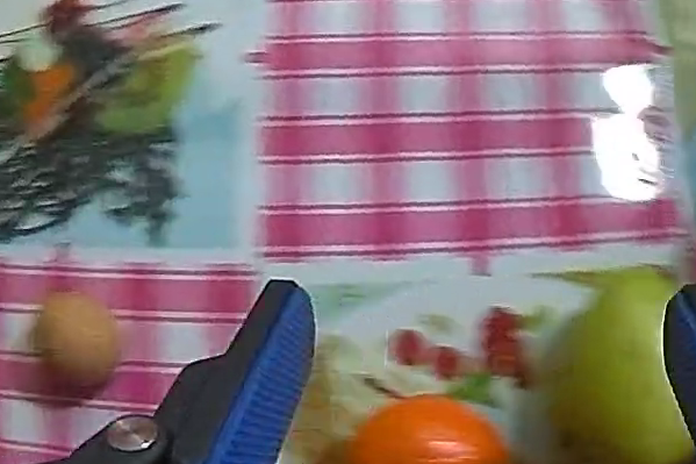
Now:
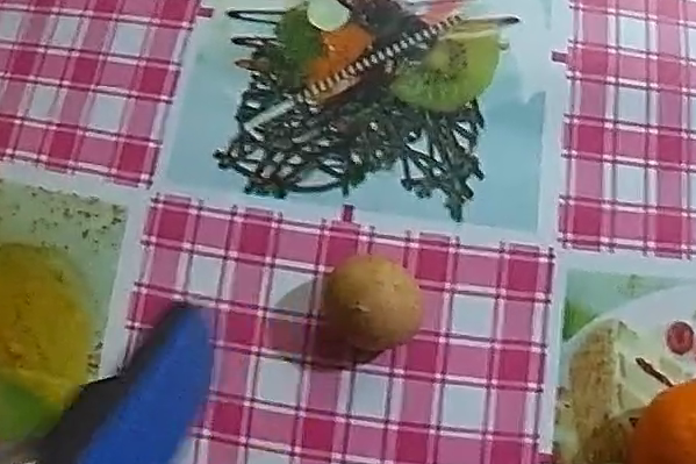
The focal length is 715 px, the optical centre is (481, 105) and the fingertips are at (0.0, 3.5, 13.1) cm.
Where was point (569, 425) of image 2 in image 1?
[295, 449]
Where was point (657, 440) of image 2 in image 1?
out of view
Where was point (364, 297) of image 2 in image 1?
[55, 335]
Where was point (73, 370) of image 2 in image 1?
out of view
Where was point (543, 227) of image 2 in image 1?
[241, 242]
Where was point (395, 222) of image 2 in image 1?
[102, 254]
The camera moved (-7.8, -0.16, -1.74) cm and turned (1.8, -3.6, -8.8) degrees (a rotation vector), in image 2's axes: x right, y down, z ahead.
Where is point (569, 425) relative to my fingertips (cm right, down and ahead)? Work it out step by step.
In image 1: (295, 449)
Lens distortion: too large to triangulate
Estimated depth ≈ 18.8 cm
Right of the camera ≈ 2.5 cm
Down from the camera ≈ 9.1 cm
Offset = (right, down, depth) − fingertips = (2.5, 9.1, 18.8) − (0.0, 3.5, 13.1) = (2.5, 5.6, 5.7) cm
Between the fingers? no
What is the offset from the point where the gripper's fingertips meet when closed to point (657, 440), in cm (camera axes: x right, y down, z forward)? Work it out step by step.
In image 1: out of view, so can't triangulate
Estimated depth ≈ 16.4 cm
Right of the camera ≈ 4.5 cm
Down from the camera ≈ 8.5 cm
Offset = (right, down, depth) − fingertips = (4.5, 8.5, 16.4) − (0.0, 3.5, 13.1) = (4.5, 5.0, 3.3) cm
Between the fingers? no
